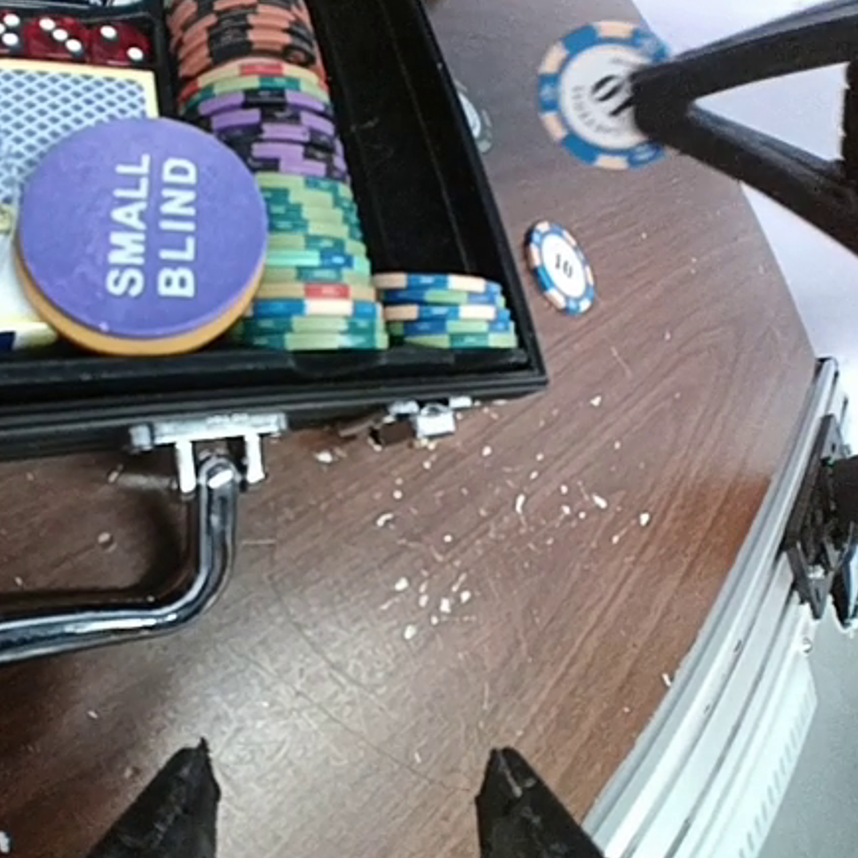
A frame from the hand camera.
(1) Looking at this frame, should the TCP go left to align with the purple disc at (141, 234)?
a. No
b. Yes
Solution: b
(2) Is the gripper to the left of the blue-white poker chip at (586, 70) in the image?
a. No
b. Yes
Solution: b
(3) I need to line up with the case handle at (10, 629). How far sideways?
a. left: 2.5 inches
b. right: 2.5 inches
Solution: a
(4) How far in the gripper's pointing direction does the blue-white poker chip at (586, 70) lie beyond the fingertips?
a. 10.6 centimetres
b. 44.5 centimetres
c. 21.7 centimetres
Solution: a
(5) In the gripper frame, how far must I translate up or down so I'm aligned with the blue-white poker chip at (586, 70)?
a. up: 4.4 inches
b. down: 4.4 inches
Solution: a
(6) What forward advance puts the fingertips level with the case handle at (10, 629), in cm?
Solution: 2.3 centimetres.
